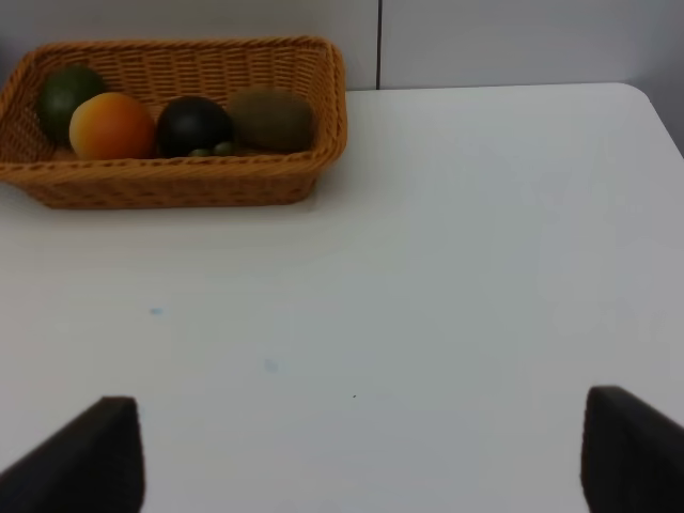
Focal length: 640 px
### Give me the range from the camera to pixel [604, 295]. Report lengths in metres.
0.477

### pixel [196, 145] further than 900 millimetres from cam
nope

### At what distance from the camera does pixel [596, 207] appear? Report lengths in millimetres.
543

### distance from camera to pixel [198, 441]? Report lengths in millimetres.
405

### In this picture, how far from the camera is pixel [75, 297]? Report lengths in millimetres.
490

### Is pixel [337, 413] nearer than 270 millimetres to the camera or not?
nope

